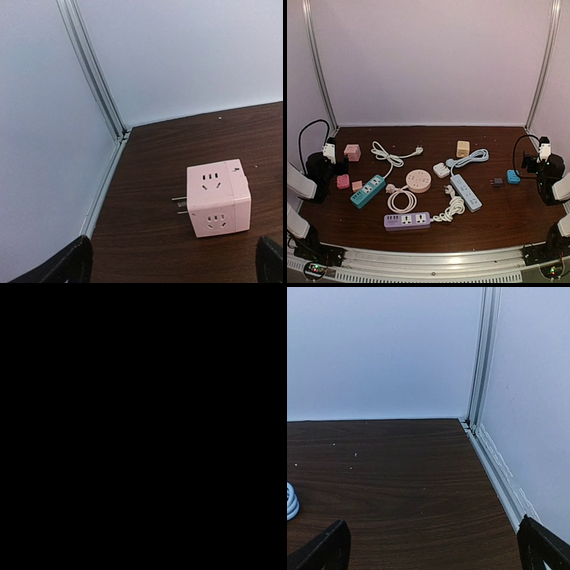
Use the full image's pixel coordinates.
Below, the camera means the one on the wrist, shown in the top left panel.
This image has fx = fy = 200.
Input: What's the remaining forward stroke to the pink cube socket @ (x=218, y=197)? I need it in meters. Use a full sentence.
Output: To be level with the pink cube socket @ (x=218, y=197), the gripper must still advance 0.075 m.
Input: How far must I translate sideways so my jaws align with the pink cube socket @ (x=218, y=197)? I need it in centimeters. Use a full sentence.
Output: In the left-right direction, the pink cube socket @ (x=218, y=197) is displaced from the claw by 4.0 cm right.
